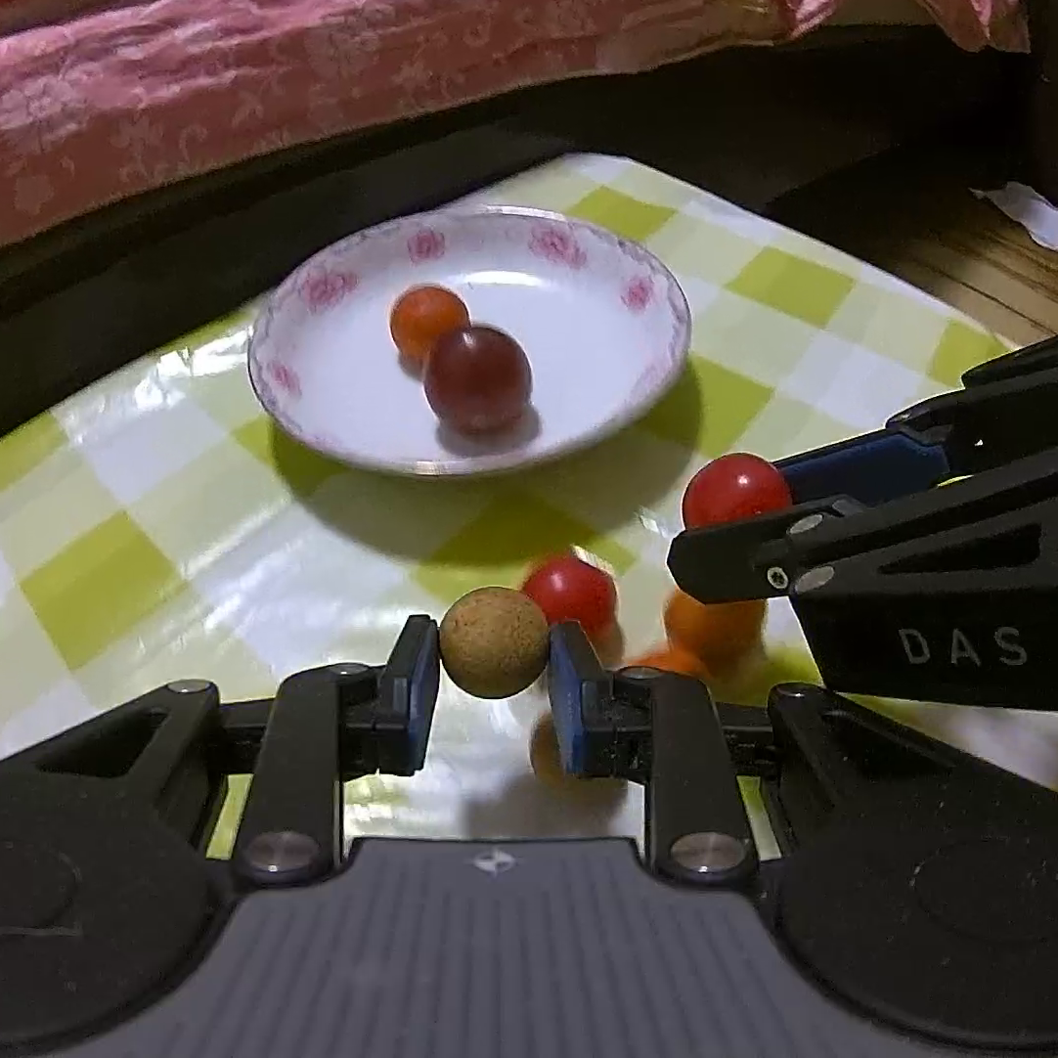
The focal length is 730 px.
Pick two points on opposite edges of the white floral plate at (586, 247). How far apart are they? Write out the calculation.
True size ≈ 17.6 cm
Edge pixels: (248, 351), (691, 331)
Size in pixels = √((691 - 248)² + (351 - 331)²) = 443 px
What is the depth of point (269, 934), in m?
0.048
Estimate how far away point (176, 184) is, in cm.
32.5
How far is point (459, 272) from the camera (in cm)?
34.8
